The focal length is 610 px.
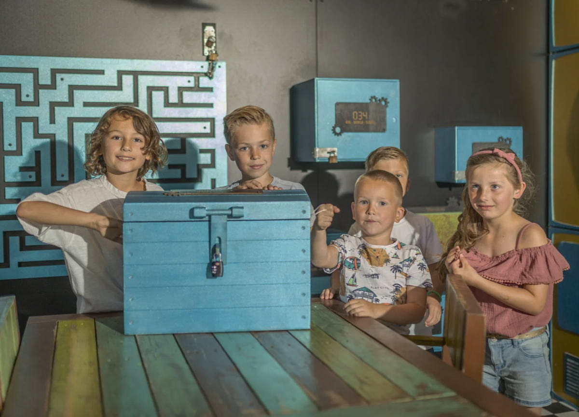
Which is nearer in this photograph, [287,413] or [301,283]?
[287,413]

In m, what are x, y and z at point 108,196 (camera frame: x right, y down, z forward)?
(-0.71, -0.05, 2.40)

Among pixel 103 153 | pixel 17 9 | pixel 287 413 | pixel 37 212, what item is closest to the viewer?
pixel 287 413

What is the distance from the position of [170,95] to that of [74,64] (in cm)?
55

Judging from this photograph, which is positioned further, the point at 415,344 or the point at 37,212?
the point at 37,212

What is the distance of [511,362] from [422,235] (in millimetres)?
731

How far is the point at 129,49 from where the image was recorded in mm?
3543

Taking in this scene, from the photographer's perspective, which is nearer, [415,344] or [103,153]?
[415,344]

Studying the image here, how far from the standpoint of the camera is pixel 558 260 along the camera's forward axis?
2270 millimetres

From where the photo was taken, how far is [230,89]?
147 inches

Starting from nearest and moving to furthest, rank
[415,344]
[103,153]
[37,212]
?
[415,344]
[37,212]
[103,153]

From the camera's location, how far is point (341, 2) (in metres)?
3.88

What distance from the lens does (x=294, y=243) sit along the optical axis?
5.79ft

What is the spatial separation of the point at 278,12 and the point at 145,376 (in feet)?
9.44

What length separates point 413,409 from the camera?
1240 mm

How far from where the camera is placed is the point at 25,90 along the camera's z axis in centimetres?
338

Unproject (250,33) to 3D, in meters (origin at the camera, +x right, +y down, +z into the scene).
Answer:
(-0.24, -1.07, 3.74)

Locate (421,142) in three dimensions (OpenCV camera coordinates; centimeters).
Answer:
(89, -44, 410)

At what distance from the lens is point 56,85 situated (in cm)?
342

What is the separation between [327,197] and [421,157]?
726mm

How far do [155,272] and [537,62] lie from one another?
3.58 m

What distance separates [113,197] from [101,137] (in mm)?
250

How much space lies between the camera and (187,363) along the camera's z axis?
59.0 inches
